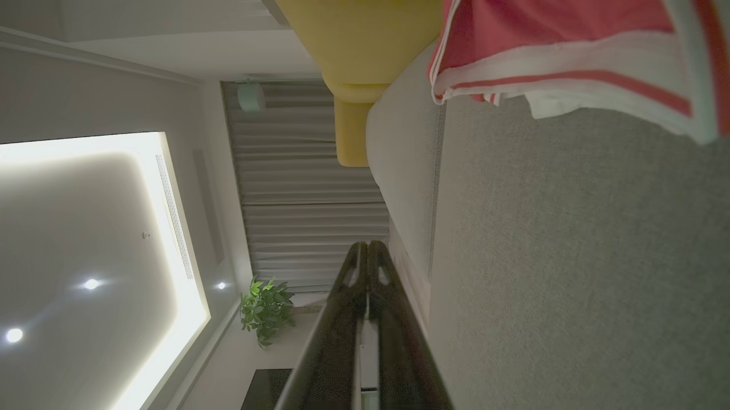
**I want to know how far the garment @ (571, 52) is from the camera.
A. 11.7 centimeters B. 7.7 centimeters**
A

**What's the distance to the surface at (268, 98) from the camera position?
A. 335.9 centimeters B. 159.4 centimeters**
A

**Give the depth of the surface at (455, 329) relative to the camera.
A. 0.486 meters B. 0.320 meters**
B

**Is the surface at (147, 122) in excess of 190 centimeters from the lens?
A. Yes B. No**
A

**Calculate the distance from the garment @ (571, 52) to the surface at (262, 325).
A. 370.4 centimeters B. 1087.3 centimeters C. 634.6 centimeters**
A

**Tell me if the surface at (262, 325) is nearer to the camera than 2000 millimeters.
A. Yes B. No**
B

